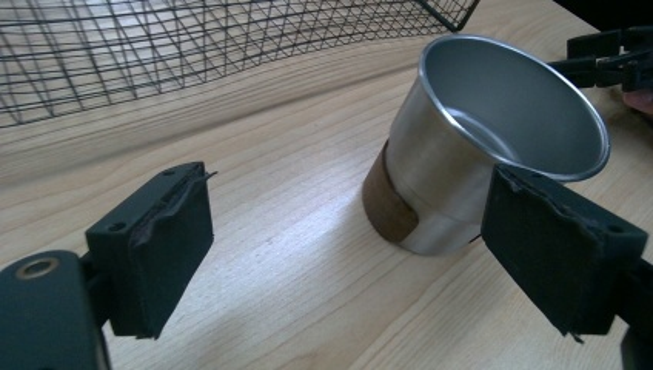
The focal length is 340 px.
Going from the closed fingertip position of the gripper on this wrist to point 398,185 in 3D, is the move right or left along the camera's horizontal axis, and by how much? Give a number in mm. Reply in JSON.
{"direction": "right", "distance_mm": 28}

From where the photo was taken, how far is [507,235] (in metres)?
0.088

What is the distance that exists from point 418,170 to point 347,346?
0.267ft

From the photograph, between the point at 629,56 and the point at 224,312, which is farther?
the point at 629,56

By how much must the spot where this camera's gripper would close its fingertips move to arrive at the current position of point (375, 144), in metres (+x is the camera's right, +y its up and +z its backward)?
(0.026, 0.022, -0.108)

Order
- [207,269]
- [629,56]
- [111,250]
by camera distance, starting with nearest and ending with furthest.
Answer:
[111,250] → [207,269] → [629,56]

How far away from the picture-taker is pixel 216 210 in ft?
0.545

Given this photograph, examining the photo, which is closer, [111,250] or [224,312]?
[111,250]

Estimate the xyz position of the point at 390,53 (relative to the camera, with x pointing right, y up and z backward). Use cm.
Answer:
(5.3, 11.0, -27.8)

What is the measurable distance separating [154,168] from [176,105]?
4.7 centimetres

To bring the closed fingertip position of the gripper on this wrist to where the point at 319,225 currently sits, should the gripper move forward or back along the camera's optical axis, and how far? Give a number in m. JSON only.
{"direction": "forward", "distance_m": 0.066}

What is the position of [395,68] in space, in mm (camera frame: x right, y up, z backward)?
(55, 93, -267)

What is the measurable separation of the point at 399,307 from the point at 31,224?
169 mm

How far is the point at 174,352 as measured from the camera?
0.426 feet

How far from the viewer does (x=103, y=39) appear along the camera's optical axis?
8.38 inches

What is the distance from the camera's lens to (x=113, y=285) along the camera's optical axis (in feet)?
0.218

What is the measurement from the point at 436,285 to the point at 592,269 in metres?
0.110

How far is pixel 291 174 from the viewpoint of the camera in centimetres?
18.8

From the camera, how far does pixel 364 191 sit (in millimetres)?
188

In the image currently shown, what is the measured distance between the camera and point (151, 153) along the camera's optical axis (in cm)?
17.6

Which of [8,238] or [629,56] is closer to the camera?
[8,238]

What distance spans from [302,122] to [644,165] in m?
0.277

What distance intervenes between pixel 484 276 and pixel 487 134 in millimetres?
75

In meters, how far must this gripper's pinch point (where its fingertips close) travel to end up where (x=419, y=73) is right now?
0.050

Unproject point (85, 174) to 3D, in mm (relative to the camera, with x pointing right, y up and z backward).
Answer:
(-117, 5, -162)

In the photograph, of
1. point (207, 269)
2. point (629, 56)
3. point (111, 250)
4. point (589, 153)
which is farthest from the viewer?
point (629, 56)

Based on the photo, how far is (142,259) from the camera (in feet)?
0.218
